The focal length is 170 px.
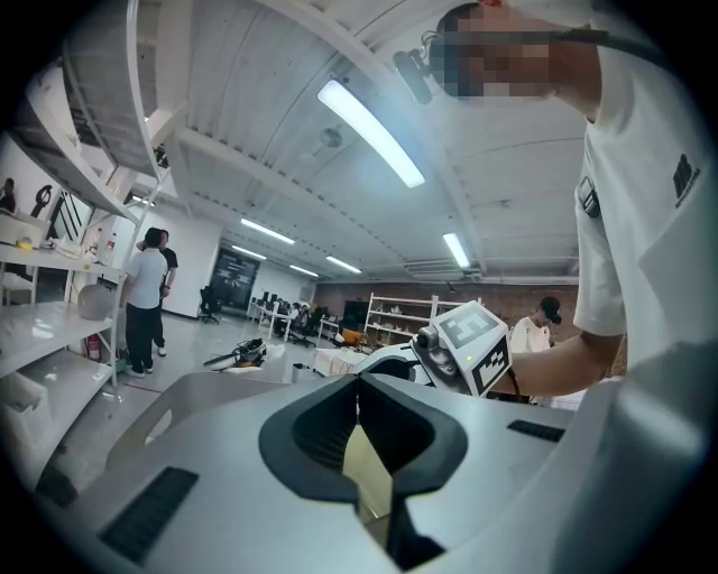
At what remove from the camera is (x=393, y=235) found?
136.55 inches

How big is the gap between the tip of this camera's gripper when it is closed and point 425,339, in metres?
0.11

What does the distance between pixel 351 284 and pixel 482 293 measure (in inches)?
166.41

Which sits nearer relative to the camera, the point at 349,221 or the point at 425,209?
the point at 425,209

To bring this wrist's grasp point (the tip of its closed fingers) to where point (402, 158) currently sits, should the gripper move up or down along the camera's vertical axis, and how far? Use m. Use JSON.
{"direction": "up", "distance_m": 1.233}

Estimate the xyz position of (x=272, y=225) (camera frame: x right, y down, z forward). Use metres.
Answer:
(-2.228, -1.667, 3.998)

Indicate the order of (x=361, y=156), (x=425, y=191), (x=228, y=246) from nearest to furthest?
(x=361, y=156) → (x=425, y=191) → (x=228, y=246)

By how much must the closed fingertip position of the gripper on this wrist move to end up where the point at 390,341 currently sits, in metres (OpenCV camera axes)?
(0.911, 1.381, 4.442)

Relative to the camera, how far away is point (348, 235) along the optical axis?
3847 millimetres

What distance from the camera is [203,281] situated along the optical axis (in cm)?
389.5

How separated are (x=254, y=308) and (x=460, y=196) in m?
6.19

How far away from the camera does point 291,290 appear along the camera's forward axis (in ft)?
18.17

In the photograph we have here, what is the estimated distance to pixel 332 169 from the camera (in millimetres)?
2008

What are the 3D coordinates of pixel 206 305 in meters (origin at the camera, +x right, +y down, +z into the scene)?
(-4.318, 0.451, 3.923)

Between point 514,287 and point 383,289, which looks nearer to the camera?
point 514,287

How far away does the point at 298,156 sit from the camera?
6.008 ft

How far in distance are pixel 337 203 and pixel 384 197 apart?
848 millimetres

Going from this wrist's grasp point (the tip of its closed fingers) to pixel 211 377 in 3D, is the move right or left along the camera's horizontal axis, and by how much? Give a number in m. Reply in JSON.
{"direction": "left", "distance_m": 0.270}

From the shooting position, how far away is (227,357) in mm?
1639

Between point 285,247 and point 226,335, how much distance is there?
10.211ft

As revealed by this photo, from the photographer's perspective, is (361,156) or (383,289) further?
(383,289)

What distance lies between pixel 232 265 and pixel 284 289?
6.302ft

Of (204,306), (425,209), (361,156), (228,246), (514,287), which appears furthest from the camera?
(228,246)

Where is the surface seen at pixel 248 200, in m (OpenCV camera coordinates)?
(-2.262, -1.864, 2.927)

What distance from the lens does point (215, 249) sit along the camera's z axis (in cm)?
409.1

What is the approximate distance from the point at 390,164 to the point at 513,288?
3.93 metres

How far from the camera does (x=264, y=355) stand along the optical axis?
2019 mm
